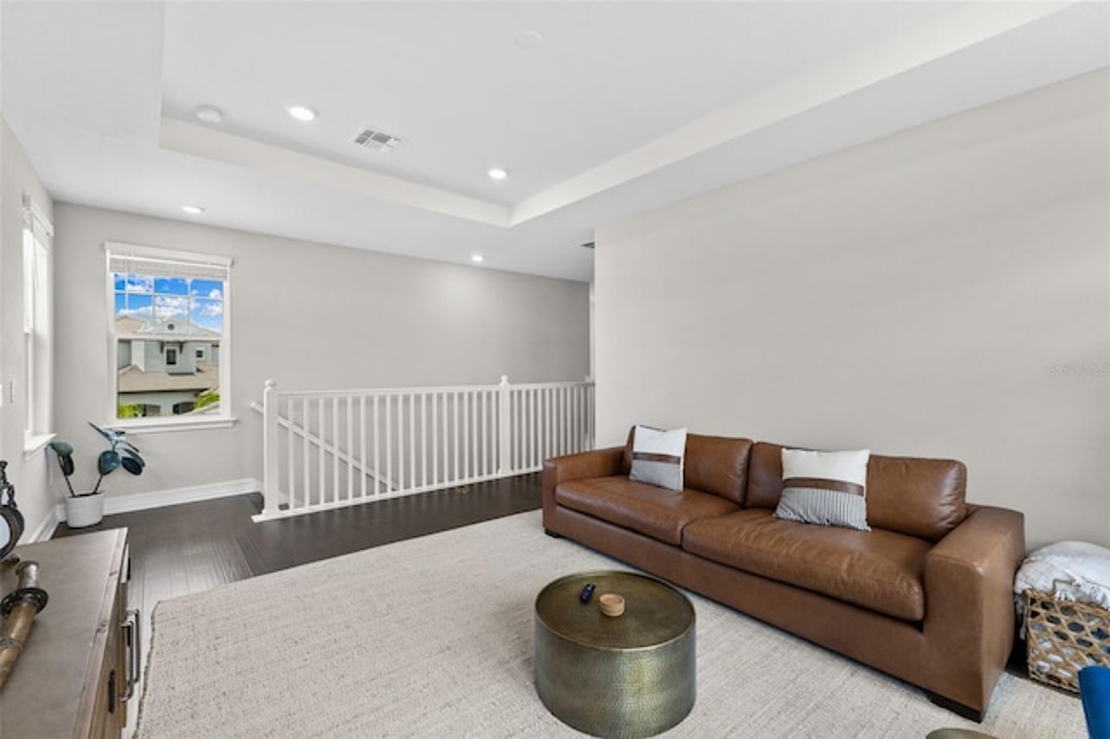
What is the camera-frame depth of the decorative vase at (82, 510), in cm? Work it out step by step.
Edge pixels: (64, 510), (103, 510)
Actual span across the line of sight: about 30.2 cm
Apparent span = 103 - 64 = 39 px
Focal length: about 500 px
Depth = focal length * actual span / apparent span = 500 * 30.2 / 39 = 387.2 cm
